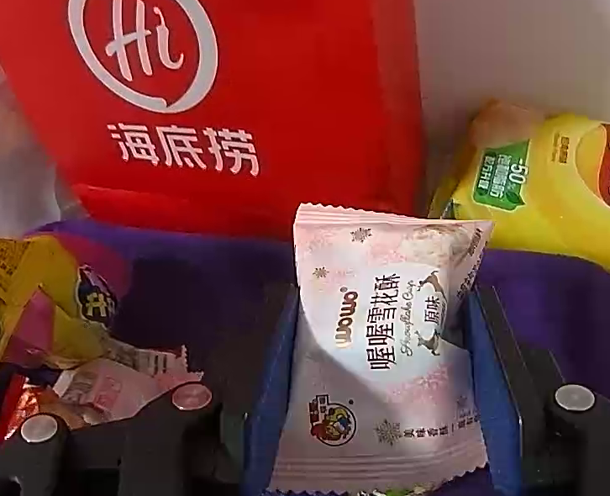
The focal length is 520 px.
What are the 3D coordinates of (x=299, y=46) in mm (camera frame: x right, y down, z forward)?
(-3, -79, 194)

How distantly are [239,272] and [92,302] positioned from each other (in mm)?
85

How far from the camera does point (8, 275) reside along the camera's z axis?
0.17 meters

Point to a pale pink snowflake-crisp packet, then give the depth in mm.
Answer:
(382, 345), 104 mm

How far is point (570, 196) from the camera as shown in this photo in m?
0.25

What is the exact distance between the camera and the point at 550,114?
0.28 meters

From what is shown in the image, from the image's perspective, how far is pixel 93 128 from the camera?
27.7cm

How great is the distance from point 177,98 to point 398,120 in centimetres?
10.8

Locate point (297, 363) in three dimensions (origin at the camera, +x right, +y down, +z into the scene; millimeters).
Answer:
(-2, 25, 110)

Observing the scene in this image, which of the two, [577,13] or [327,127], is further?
[577,13]

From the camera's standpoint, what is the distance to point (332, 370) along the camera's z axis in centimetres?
10.7

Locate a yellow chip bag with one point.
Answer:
[601, 210]

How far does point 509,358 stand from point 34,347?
8.85 inches

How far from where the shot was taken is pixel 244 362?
0.10 meters

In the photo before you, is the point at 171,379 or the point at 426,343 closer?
the point at 426,343

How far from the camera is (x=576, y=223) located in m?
0.25

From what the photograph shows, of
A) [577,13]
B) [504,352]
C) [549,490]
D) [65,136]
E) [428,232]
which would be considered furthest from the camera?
[65,136]

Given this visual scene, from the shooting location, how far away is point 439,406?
0.10 m

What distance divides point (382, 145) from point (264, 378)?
0.505ft
